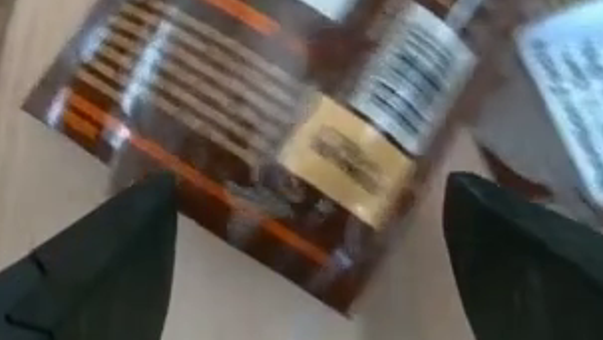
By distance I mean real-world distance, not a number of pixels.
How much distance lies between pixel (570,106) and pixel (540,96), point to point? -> 0.006 m
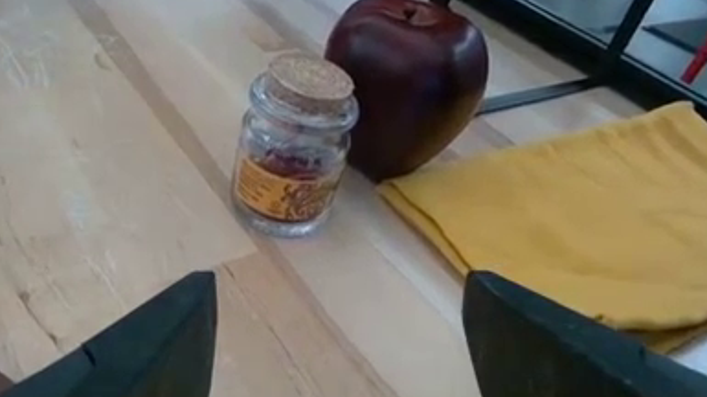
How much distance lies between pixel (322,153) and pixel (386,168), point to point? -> 0.057 m
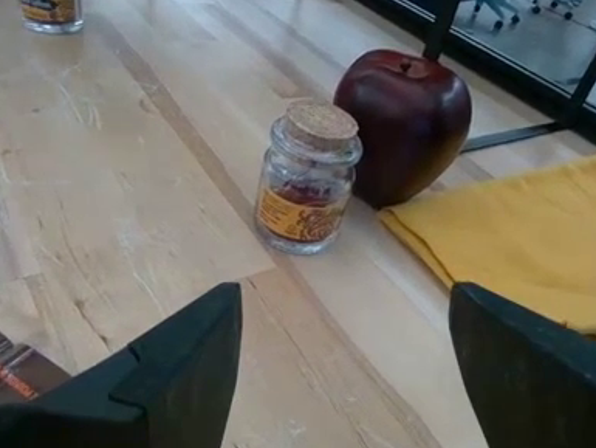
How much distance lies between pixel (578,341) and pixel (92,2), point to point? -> 0.444 m
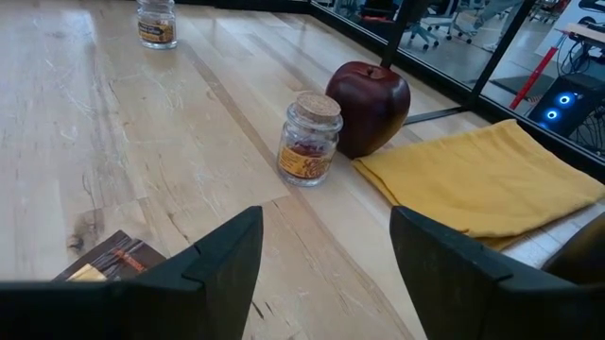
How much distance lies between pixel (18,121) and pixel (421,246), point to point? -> 0.278 m
